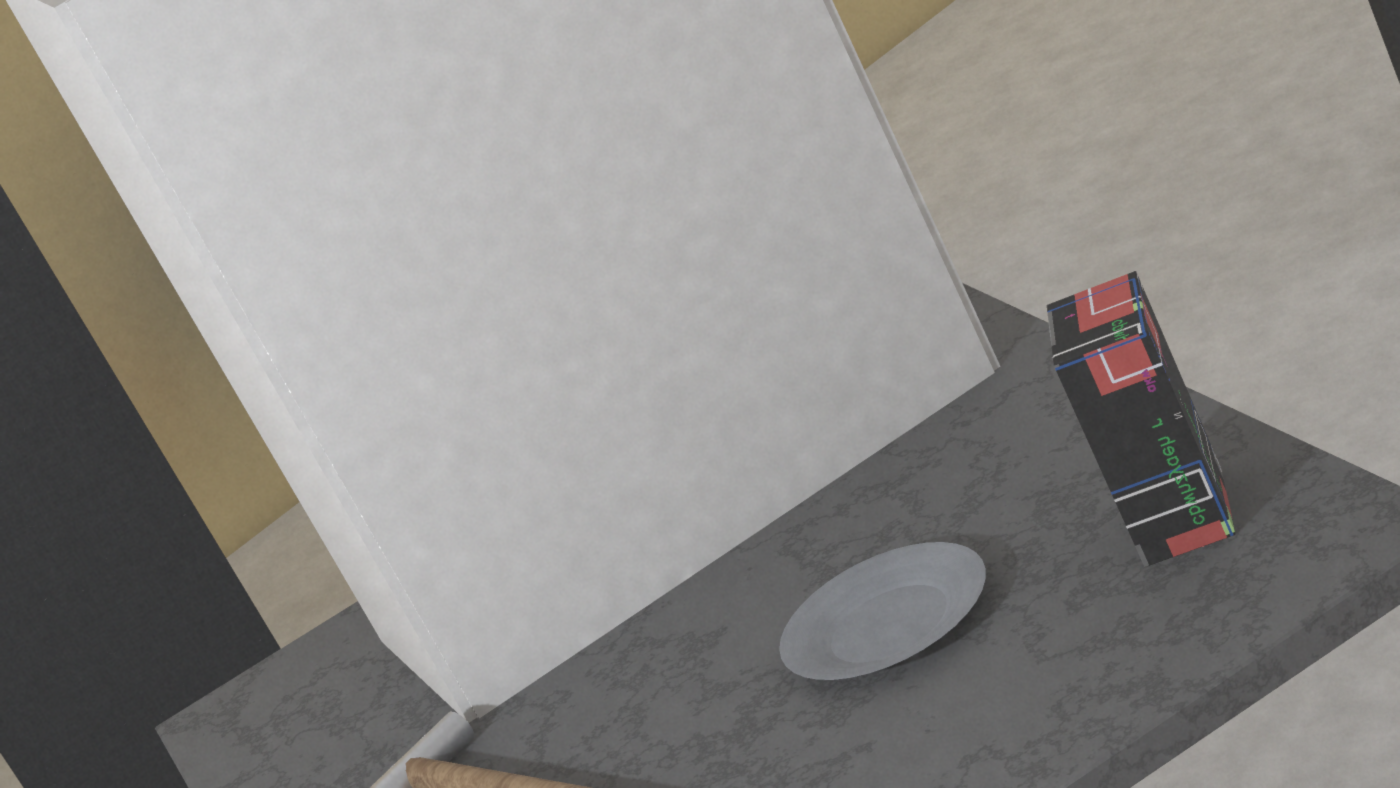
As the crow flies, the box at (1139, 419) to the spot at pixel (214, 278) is 0.7 m.
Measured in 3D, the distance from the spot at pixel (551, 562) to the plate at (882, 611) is 0.3 m.
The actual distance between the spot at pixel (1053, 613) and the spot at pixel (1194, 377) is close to 1.9 m.
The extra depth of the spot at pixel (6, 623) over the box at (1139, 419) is 1.6 m.
